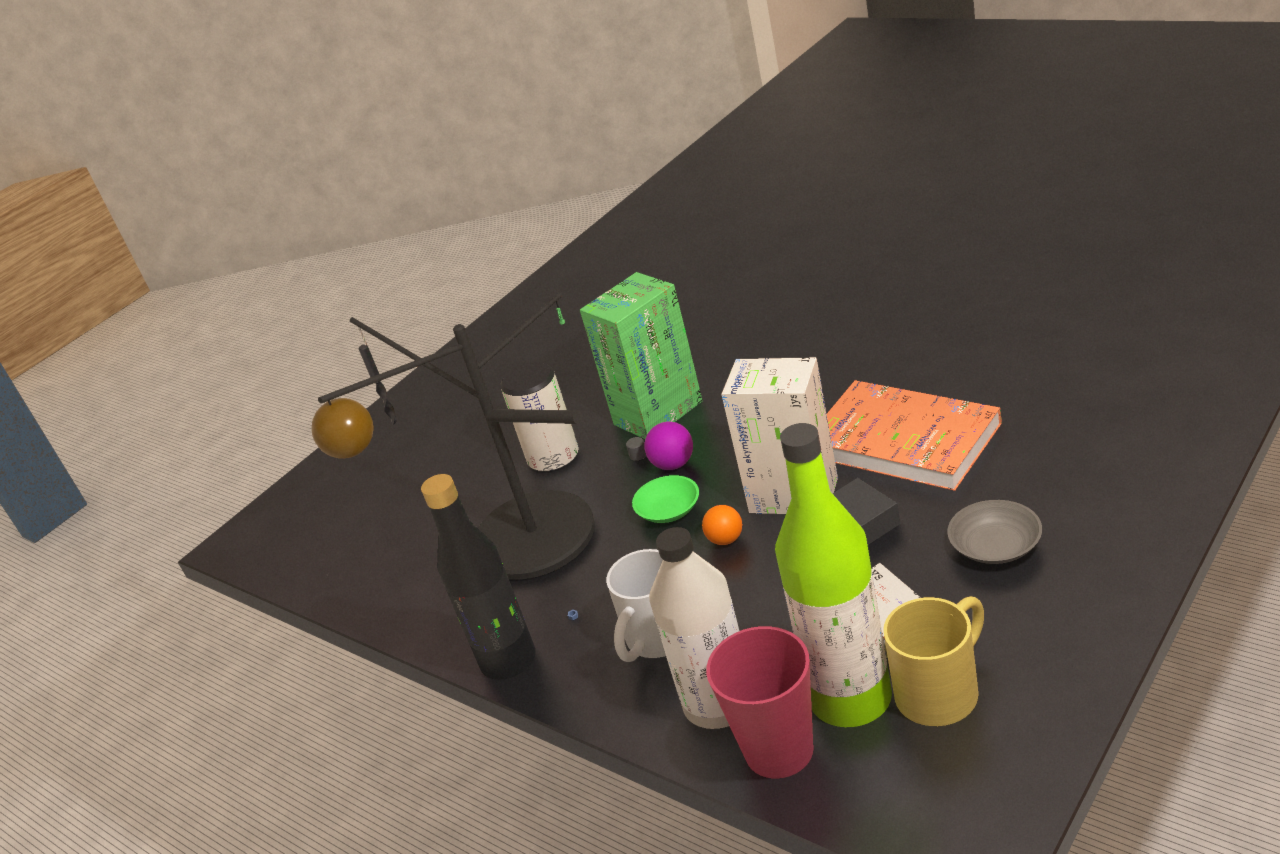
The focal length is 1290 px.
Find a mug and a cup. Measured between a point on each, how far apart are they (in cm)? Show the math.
Mug: at (939, 677), depth ≈ 108.9 cm
Cup: at (760, 676), depth ≈ 113.8 cm
Gap across the image ≈ 14.7 cm
Depth gap = 113.8 - 108.9 = 4.9 cm
Straight-line distance = sqrt(gap across the image^2 + depth gap^2) = sqrt(14.7^2 + 4.9^2) = 15.5 cm
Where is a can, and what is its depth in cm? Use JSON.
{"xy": [539, 438], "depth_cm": 152.9}
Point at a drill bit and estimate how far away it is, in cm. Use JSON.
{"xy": [379, 385], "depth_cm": 145.4}
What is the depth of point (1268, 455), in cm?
233.6
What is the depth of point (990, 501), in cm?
130.9
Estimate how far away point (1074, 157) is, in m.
1.90
